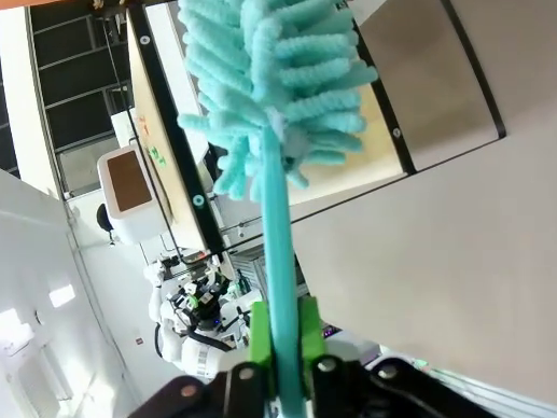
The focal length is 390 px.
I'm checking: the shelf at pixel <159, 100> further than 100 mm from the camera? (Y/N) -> Y
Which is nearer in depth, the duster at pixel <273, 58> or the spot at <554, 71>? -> The duster at pixel <273, 58>.
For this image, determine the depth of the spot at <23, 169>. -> Its depth is about 496.5 cm.
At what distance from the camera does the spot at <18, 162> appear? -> The spot at <18, 162> sits about 493.4 cm away.
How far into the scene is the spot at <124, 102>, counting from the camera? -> Around 575.8 cm.
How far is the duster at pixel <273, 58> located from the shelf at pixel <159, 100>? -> 15.4 cm or so.
